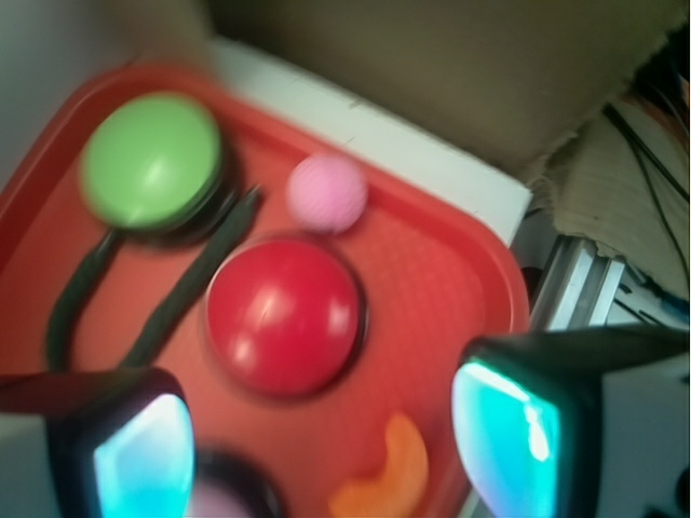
estimated depth of pixel (385, 94) (centimetres) = 22.5
farther from viewpoint pixel (582, 149) vs pixel (241, 371) = pixel (582, 149)
pixel (554, 206) camera distance (centimetres) = 20.3
